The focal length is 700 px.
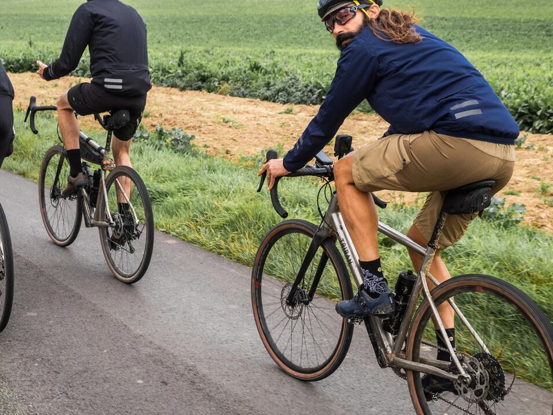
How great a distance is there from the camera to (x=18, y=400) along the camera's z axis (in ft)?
10.9

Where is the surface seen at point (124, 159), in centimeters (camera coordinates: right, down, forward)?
(-121, -38, 552)

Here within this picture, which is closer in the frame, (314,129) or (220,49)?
(314,129)

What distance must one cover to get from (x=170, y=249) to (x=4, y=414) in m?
2.84

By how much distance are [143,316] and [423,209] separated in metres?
2.02

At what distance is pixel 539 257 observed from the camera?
4.97 m

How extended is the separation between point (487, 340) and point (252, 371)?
123 centimetres

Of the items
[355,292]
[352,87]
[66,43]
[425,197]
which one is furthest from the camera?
[425,197]

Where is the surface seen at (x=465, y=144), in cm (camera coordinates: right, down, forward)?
(74, -25, 279)

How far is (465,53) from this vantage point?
3150 centimetres

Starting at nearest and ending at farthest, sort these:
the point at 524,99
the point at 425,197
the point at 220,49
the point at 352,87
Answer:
the point at 352,87
the point at 425,197
the point at 524,99
the point at 220,49

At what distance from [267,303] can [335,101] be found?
142cm

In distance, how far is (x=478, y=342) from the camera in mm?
2825

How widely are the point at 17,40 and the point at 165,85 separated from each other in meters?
25.7

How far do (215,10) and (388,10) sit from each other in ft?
229

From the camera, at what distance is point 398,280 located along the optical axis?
10.3 feet

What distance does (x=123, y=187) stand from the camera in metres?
4.98

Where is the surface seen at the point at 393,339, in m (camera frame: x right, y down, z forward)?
(0.53, 0.60, 3.21)

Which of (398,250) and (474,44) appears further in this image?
(474,44)

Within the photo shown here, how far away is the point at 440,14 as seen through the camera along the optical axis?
56.8 meters

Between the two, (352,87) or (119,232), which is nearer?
(352,87)

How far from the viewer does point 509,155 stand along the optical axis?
2892 mm

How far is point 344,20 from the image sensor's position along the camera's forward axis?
3.07 meters
